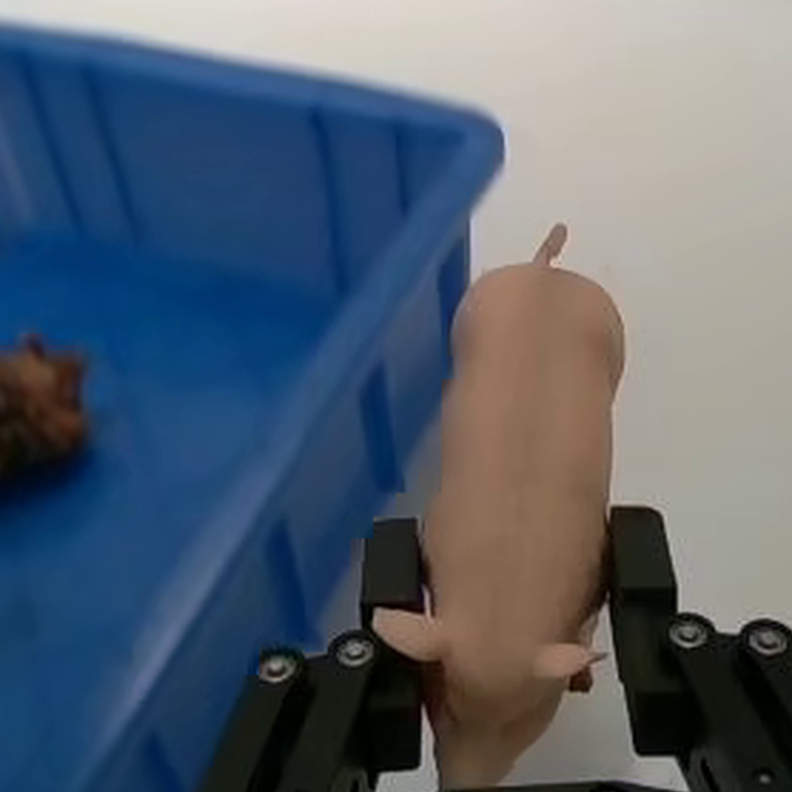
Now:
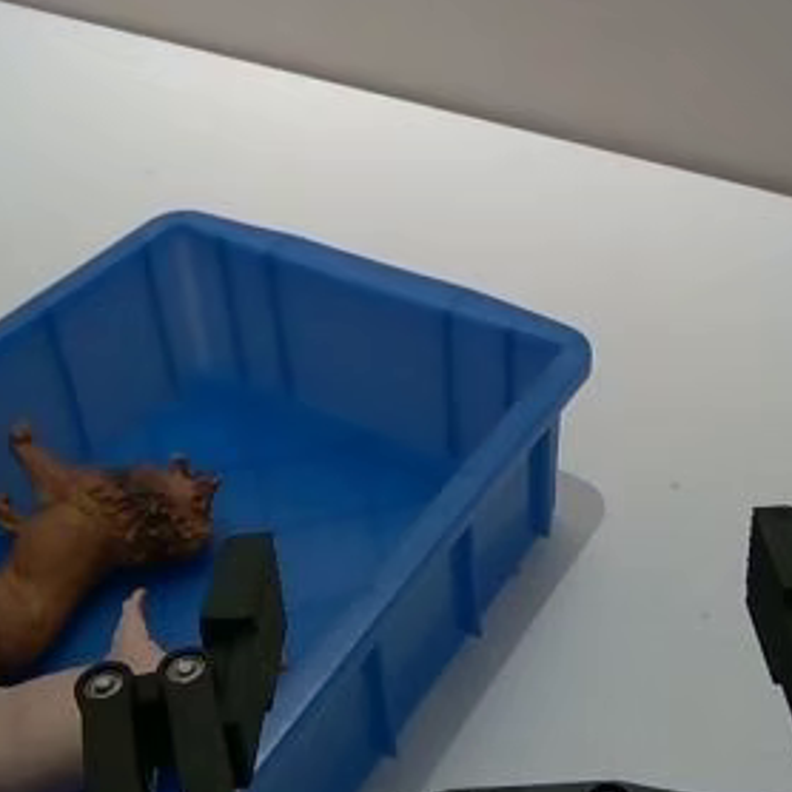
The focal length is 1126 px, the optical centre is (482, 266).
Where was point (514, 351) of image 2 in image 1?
[407, 147]
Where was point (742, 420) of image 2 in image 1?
[671, 210]
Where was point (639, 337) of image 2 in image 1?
[542, 132]
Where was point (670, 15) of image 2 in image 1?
out of view
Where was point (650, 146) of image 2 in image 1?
out of view
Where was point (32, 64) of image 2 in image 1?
out of view
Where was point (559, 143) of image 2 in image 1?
out of view
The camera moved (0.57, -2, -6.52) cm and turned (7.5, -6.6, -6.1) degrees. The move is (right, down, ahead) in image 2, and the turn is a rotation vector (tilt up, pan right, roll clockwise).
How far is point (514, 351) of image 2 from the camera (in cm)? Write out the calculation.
Same point in image 1: (407, 147)
Lens distortion: small
Without the rotation = (407, 147) rotated by (-7.5, 6.6, 6.1) degrees = (542, 294)
Disparity in y = 294 − 351 = -57 px
Pixels from centre = 294 − 266 = 28 px
Depth = (focal length × move down − pixels from centre × move ahead) / disparity = (1126 × (-2) − 28 × (-6.52)) / (-57) = (-2252 − (-182.56)) / (-57) = -2069.44 / (-57) = 36.3 cm
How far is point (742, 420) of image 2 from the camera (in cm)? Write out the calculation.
Same point in image 1: (671, 210)
Lens distortion: small
Without the rotation = (671, 210) rotated by (-7.5, 6.6, 6.1) degrees = (806, 386)
Disparity in x = 806 − 742 = 64 px
Pixels from centre = 806 − 482 = 324 px
Depth = (focal length × move right − pixels from centre × move ahead) / disparity = (1126 × 0.57 − 324 × (-6.52)) / 64 = (641.82 − (-2112.48)) / 64 = 2754.3 / 64 = 43.0 cm
